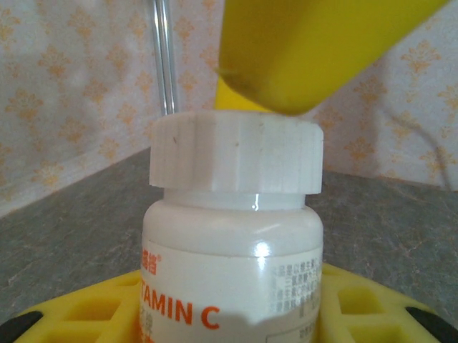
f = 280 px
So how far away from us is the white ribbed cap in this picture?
The distance from the camera to the white ribbed cap comes out to 51 mm.

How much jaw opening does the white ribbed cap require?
The physical width of the white ribbed cap comes out to 15 mm.

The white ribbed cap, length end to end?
The object referred to as the white ribbed cap is roughly 38 mm long.

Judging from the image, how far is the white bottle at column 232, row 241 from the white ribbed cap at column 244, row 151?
The distance of the white bottle at column 232, row 241 from the white ribbed cap at column 244, row 151 is about 16 mm.

